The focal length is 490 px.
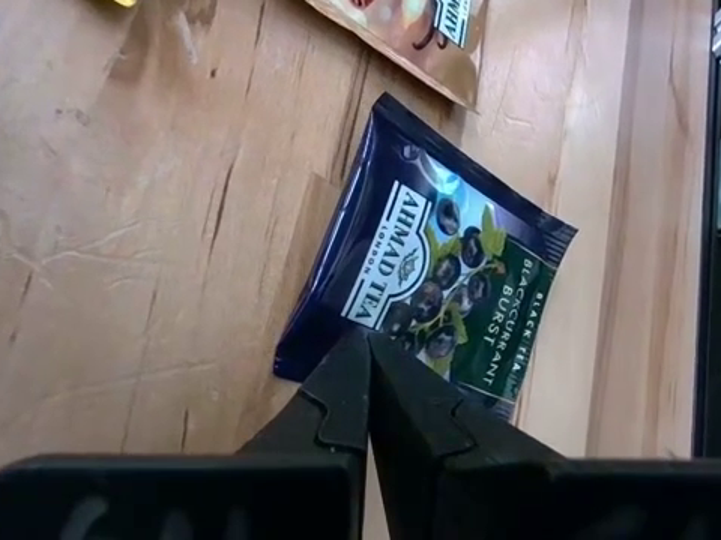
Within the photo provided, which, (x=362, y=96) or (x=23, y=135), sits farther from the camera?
(x=362, y=96)

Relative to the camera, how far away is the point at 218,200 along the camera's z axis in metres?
0.116

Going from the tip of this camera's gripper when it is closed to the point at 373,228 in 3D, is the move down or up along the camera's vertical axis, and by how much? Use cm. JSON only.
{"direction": "up", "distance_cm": 3.1}

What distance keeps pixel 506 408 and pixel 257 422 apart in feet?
0.295

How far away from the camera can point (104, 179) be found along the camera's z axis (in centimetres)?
10.0

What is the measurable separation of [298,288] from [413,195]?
0.045 meters

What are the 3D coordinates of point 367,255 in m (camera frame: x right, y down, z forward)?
(0.002, -0.004, 0.134)

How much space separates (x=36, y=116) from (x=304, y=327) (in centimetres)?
7.5

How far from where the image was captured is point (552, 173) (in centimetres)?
21.4

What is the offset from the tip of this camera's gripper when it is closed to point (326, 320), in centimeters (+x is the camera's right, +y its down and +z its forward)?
(-1.2, -0.7, 1.7)

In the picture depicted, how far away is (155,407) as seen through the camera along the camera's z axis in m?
0.104

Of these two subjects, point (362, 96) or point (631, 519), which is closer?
point (631, 519)

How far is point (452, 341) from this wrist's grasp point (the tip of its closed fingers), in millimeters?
47

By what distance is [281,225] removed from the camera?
12.7 cm

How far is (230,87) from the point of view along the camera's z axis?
0.120 metres

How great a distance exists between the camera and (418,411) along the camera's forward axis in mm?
71

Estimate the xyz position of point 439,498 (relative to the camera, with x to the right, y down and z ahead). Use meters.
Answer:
(0.010, 0.028, 0.061)

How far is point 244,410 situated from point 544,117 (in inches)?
6.87

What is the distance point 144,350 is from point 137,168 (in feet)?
0.132

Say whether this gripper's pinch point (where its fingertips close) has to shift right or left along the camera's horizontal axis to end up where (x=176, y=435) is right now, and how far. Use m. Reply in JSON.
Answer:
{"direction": "left", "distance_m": 0.045}

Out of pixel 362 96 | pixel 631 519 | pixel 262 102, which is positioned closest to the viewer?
pixel 631 519

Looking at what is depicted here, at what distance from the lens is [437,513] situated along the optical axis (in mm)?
61

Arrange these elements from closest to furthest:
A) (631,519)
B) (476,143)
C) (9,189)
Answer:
(631,519) < (9,189) < (476,143)

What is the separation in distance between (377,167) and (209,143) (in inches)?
1.87

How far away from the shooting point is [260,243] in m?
0.123

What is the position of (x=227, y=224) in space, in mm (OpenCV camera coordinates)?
(-33, -11, 117)

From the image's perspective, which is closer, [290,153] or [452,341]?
[290,153]
